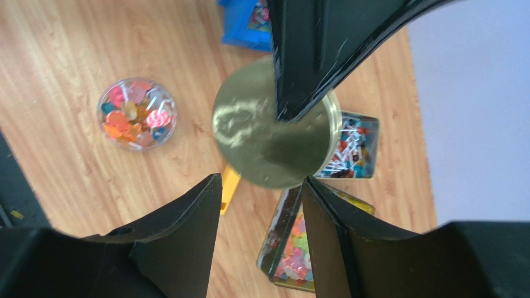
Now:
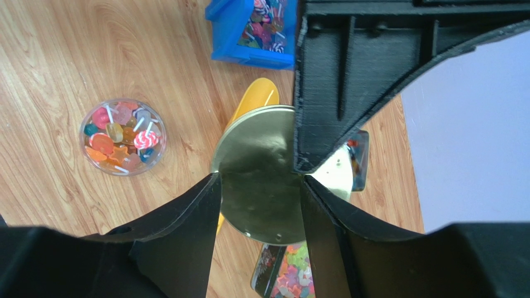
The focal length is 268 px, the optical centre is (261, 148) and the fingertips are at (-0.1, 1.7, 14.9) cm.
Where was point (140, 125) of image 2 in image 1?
[153, 104]
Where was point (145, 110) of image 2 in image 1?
[158, 90]
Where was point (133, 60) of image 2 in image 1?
[147, 44]
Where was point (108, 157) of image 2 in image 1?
[123, 133]
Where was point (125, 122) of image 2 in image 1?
[138, 101]
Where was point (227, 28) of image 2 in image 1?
[236, 12]
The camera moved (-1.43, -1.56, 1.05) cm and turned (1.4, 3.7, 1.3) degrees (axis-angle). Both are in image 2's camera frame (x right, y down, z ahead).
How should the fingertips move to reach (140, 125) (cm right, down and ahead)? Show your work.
Match in image 1: (153, 104)
Lens distortion: small
Without the rotation = (153, 104) rotated by (-1.4, -3.7, -1.3) degrees = (132, 112)
Disparity in y = 112 − 125 = -13 px
Pixels from centre = 112 − 148 = -36 px
Depth = (focal length × move down − pixels from centre × move ahead) ÷ disparity = (268 × (-1.56) − (-36) × 1.05) ÷ (-13) = (-418.08 − (-37.8)) ÷ (-13) = -380.28 ÷ (-13) = 29.3 cm
Right of the camera = (x − centre x) × depth ÷ focal length = (140 − 261) × 29.3 ÷ 268 = -13.2 cm
Down from the camera = (y − centre y) × depth ÷ focal length = (125 − 148) × 29.3 ÷ 268 = -2.5 cm
From the fingertips = (right, down, depth) − fingertips = (-13.2, -2.5, 29.3) − (-0.1, 1.7, 14.9) = (-13.1, -4.2, 14.4) cm
If I closed now, would that point be between the fingertips? no
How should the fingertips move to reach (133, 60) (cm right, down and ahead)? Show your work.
Match in image 1: (147, 44)
Lens distortion: small
Without the rotation = (147, 44) rotated by (-1.4, -3.7, -1.3) degrees = (125, 51)
Disparity in y = 51 − 60 = -9 px, too small to triangulate
Estimated depth ≈ 32.8 cm
Right of the camera ≈ -15.9 cm
Down from the camera ≈ -10.8 cm
From the fingertips = (right, down, depth) − fingertips = (-15.9, -10.8, 32.8) − (-0.1, 1.7, 14.9) = (-15.8, -12.5, 17.9) cm
If I closed now, would that point be between the fingertips? no
